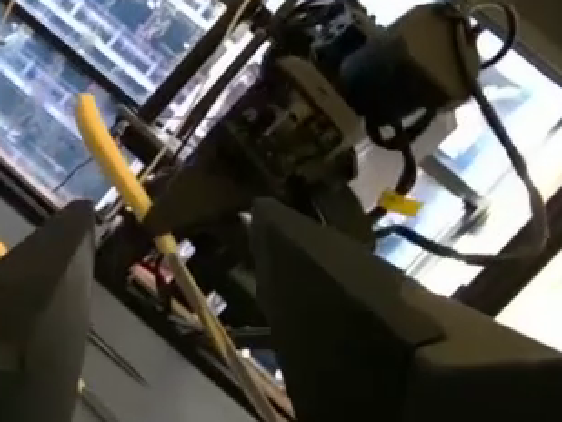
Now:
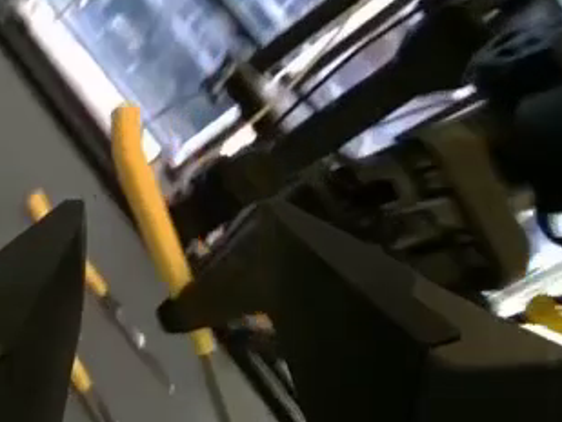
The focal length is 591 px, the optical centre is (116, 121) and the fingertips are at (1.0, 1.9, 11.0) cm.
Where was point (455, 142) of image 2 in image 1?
[308, 73]
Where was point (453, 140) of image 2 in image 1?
[307, 72]
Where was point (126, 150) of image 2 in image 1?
[92, 133]
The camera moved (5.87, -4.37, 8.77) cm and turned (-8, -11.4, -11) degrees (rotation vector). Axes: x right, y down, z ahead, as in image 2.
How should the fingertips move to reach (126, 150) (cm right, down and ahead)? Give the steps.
Match in image 1: (92, 133)
Lens distortion: small
Without the rotation = (92, 133) rotated by (8, 11.4, 11) degrees = (216, 57)
Shift in y = 57 - 150 = -93 px
Pixels from centre = 57 - 121 = -64 px
Depth = (focal length * move down - pixels from centre * move ahead) / shift = (591 * (-4.37) - (-64) * 8.77) / (-93) = (-2582.67 - (-561.28)) / (-93) = -2021.39 / (-93) = 21.7 cm
Right of the camera = (x - centre x) * depth / focal length = (126 - 116) * 21.7 / 591 = 0.4 cm
Down from the camera = (y - centre y) * depth / focal length = (150 - 121) * 21.7 / 591 = 1.1 cm
Offset = (right, down, depth) - fingertips = (0.4, 1.1, 21.7) - (1.0, 1.9, 11.0) = (-0.6, -0.8, 10.7) cm
Between the fingers? no
